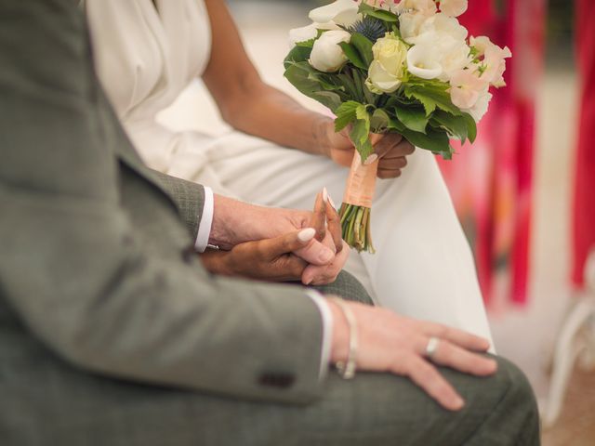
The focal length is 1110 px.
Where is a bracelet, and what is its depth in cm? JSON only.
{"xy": [352, 349], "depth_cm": 98.5}
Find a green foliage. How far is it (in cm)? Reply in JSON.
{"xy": [381, 111], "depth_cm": 122.0}
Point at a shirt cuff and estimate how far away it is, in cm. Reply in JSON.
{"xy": [325, 331], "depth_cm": 96.1}
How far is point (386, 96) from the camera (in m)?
1.239
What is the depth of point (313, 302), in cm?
97.0
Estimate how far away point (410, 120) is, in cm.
120.7
